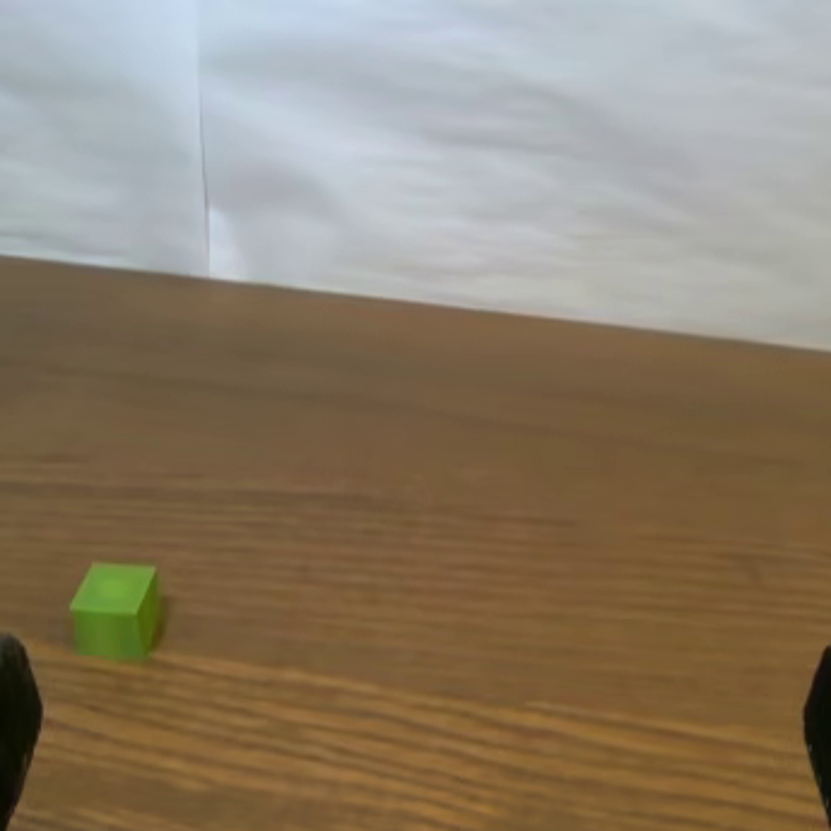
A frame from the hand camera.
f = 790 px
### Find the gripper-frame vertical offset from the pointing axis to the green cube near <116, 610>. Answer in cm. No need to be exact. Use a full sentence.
For the arm to point straight at the green cube near <116, 610>, its up/down shift in the end effector's frame is 13 cm down.

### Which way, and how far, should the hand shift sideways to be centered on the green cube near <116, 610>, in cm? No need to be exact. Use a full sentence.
The lateral shift required before the jaws line up with the green cube near <116, 610> is 12 cm left.

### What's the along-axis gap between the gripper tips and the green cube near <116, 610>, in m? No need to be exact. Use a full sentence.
In the gripper's forward direction, the gap from the tips to the green cube near <116, 610> measures 0.16 m.

